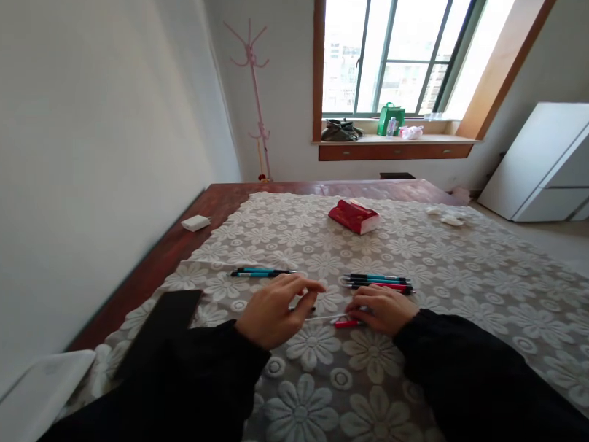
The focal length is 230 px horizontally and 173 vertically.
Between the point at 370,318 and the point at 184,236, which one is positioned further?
the point at 184,236

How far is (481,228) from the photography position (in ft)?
2.034

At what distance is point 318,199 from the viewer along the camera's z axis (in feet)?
2.747

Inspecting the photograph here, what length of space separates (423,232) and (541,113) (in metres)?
1.796

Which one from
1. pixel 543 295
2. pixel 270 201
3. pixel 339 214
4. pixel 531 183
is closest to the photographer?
pixel 543 295

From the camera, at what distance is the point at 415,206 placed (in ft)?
2.477

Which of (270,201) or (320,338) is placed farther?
(270,201)

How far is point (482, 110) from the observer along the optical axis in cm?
164.7

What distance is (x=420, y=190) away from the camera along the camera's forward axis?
884 mm

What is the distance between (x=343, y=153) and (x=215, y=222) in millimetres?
1525

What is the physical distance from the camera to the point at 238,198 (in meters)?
0.882

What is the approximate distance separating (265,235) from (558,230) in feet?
7.604

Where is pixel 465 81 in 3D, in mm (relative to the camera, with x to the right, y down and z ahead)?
(1554, -1679, 1829)

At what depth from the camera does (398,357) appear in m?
0.339

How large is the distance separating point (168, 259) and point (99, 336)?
0.698 feet

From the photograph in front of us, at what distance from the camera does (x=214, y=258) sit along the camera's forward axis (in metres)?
0.565

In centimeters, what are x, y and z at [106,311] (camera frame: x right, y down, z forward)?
(-35.4, 22.6, 47.8)

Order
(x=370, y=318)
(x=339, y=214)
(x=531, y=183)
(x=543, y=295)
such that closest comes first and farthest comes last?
(x=370, y=318), (x=543, y=295), (x=339, y=214), (x=531, y=183)

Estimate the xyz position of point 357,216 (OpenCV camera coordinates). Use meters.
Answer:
(0.173, -0.015, 0.606)

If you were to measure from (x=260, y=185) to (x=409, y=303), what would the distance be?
826 mm

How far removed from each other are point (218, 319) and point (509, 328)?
505 millimetres

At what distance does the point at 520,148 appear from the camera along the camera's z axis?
1497mm
